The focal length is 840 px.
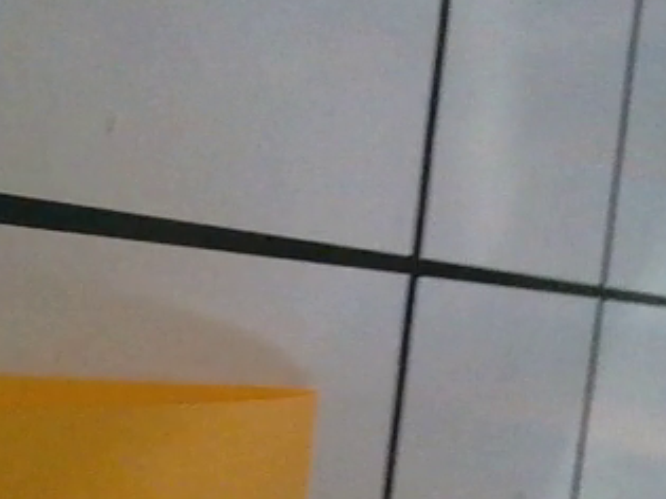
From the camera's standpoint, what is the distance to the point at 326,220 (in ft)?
0.515

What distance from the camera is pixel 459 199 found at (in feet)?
0.627

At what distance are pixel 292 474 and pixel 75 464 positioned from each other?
0.050 metres

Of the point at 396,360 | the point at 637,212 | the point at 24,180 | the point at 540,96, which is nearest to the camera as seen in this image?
the point at 24,180

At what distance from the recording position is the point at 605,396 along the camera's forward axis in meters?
0.265

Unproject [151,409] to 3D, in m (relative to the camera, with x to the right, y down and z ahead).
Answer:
(-0.027, 0.024, 0.123)

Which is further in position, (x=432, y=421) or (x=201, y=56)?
(x=432, y=421)

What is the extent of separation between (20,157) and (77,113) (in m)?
0.011

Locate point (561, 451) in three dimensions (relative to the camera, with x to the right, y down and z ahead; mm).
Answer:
(67, 59, 244)

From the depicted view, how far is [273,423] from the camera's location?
0.147 m

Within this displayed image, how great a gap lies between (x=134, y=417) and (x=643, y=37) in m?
0.209

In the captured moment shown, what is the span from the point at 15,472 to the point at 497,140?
5.39 inches

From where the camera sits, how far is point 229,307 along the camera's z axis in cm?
14.0

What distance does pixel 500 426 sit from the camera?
0.703ft

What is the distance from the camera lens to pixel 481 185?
198mm

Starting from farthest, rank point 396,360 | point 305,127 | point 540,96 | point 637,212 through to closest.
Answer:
point 637,212 > point 540,96 > point 396,360 > point 305,127

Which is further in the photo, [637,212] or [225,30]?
[637,212]

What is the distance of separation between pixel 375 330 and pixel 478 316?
4.0 cm

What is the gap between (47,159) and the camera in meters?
0.113

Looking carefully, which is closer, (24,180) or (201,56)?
(24,180)

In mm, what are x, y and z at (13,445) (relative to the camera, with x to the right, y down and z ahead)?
(-41, 25, 105)

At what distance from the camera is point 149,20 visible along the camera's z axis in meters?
0.124
